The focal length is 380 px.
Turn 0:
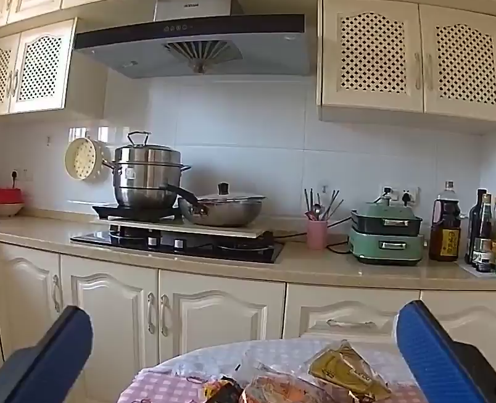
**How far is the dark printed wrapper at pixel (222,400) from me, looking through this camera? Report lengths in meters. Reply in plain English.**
The estimated depth of the dark printed wrapper at pixel (222,400) from the camera is 0.48 m.

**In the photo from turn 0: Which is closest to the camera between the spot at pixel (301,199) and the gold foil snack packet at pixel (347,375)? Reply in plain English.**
Measured from the camera, the closer of the spot at pixel (301,199) and the gold foil snack packet at pixel (347,375) is the gold foil snack packet at pixel (347,375).

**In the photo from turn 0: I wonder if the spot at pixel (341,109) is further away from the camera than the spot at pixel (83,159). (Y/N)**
N

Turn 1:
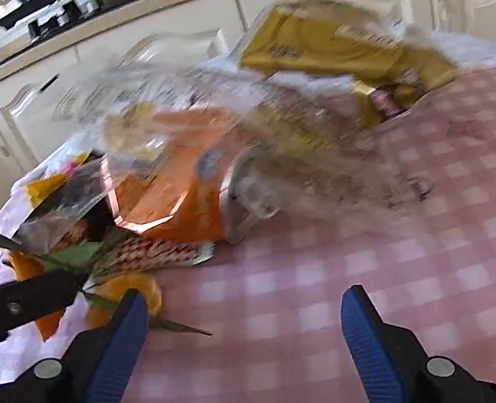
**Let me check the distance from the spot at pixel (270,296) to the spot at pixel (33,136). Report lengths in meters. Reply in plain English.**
The spot at pixel (33,136) lies at a distance from the spot at pixel (270,296) of about 1.07 m.

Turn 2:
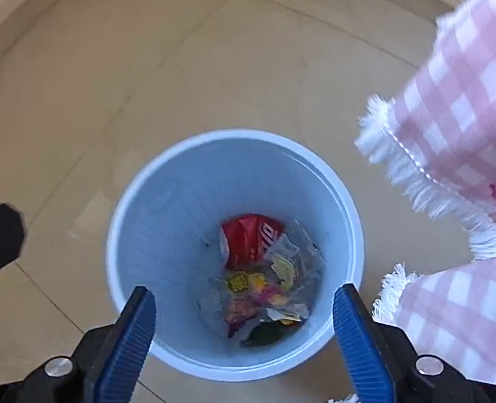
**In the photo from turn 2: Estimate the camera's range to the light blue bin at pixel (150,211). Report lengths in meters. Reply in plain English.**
The distance between the camera and the light blue bin at pixel (150,211) comes out to 0.39 m.

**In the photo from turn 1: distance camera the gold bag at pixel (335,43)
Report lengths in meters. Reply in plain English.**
From the lens, the gold bag at pixel (335,43) is about 0.20 m away.

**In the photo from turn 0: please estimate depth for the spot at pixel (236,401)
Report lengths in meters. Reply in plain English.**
Measured from the camera, the spot at pixel (236,401) is 0.49 m away.

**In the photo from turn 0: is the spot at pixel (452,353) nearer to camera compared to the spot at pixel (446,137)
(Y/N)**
Y

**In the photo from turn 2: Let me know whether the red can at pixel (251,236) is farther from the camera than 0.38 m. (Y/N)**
Y

